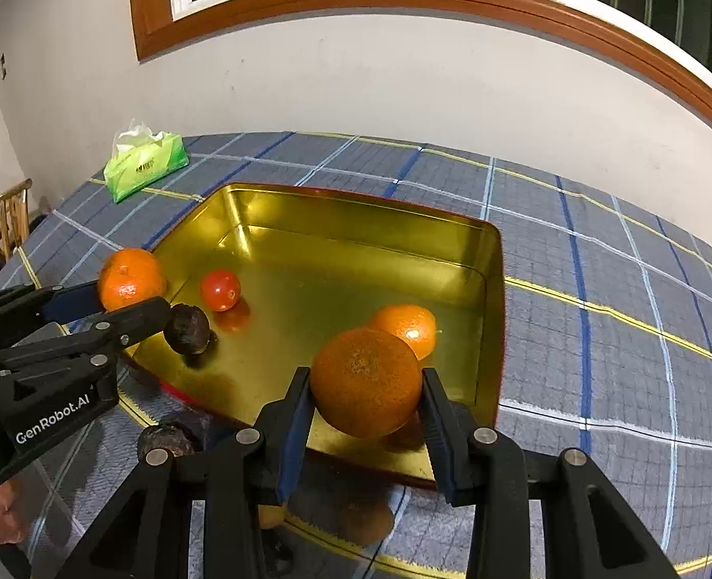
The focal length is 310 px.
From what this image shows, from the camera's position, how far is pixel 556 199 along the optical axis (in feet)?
1.081

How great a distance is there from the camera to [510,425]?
15.7cm

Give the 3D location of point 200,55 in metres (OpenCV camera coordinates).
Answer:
(-0.366, -0.543, 0.510)

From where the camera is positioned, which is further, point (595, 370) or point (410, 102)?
point (410, 102)

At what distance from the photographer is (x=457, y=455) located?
0.069m

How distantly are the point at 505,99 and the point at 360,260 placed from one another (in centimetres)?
43.0

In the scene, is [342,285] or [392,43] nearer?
[342,285]

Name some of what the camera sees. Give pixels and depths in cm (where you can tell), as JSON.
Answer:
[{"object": "dark round fruit", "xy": [187, 329], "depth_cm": 18.4}, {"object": "green tissue pack", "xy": [145, 164], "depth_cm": 36.0}, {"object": "shiny gold tray", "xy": [356, 197], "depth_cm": 23.2}, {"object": "wooden chair", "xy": [5, 220]}, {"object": "red tomato", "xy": [220, 289], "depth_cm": 20.3}]

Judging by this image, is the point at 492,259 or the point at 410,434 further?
the point at 492,259

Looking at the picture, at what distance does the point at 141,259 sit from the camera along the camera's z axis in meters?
0.136

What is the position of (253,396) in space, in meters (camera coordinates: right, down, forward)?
(-0.062, 0.064, 0.175)

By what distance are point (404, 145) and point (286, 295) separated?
12.10 inches

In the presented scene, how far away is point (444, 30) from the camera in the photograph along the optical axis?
373 mm

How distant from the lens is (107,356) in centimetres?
8.9

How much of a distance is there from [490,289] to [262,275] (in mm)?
172

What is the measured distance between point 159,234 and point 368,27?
47.4cm

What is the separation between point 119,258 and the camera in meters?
0.130

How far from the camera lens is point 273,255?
0.257 meters
